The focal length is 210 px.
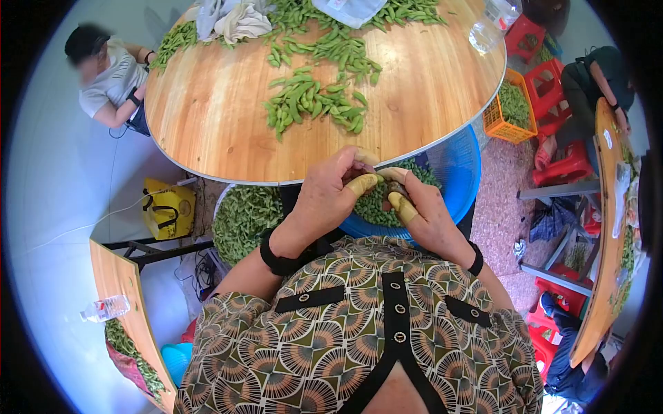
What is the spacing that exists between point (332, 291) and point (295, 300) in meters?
0.04

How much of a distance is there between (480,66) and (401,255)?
16.80 inches

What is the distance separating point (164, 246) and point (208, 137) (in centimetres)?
120.8

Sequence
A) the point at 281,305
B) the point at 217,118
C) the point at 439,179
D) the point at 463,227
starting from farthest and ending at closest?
the point at 439,179, the point at 463,227, the point at 217,118, the point at 281,305

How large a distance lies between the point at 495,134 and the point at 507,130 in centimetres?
10.4

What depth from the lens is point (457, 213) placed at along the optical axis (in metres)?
0.42

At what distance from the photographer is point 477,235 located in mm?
983

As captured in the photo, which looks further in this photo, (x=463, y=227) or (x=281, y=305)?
(x=463, y=227)

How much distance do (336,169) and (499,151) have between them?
1336mm

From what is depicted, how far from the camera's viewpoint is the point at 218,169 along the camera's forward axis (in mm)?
365

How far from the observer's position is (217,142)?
14.41 inches

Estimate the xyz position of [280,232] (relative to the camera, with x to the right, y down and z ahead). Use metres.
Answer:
(-0.060, 0.035, 0.249)

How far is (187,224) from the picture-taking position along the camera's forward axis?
1.10 meters

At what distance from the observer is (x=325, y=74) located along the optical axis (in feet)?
1.11

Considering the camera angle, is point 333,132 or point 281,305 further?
point 333,132

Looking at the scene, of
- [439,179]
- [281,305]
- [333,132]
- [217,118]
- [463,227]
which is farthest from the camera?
[439,179]

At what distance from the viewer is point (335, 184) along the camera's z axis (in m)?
0.23

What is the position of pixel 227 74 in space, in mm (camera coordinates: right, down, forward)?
(-232, -290, 374)

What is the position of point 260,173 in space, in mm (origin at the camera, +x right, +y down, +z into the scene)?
(-119, -51, 349)

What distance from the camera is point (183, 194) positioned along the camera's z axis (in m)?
1.11

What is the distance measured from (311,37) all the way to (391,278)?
474 millimetres

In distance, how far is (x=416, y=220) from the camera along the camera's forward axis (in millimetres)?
239

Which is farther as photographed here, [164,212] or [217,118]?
[164,212]
